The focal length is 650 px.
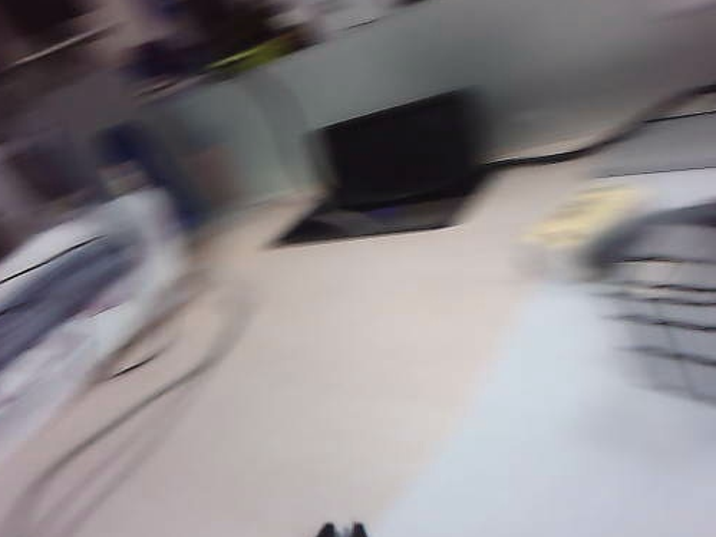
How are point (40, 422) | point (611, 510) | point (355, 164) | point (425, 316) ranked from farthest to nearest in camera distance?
point (355, 164) → point (40, 422) → point (425, 316) → point (611, 510)

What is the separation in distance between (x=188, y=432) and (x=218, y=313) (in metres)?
0.188

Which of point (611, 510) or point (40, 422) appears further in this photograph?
point (40, 422)

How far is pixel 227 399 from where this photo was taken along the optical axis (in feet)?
1.624

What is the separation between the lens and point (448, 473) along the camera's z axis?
325mm

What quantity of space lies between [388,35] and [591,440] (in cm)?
50.1

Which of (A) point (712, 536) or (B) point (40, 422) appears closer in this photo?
(A) point (712, 536)

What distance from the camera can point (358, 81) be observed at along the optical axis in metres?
0.732

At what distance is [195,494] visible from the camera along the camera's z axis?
41.0 centimetres

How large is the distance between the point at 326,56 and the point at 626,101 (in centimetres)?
33.0

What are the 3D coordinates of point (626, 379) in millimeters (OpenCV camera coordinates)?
(135, 56, 321)

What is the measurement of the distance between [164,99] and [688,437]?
2.761 ft

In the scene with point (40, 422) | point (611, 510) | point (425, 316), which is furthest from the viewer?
point (40, 422)

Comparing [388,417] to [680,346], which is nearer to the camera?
[680,346]

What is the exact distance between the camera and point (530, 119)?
0.644m

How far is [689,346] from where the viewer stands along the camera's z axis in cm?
27.2

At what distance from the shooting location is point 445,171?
67.1 centimetres

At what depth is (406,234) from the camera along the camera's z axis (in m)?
0.611

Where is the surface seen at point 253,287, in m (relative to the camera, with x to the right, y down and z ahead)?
(-0.106, 0.020, 0.674)

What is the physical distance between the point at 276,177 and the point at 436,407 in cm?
60.0

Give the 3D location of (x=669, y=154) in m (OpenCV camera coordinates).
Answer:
(0.244, -0.089, 0.499)

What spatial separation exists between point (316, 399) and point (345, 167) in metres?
0.381

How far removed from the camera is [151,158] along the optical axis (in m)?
0.956
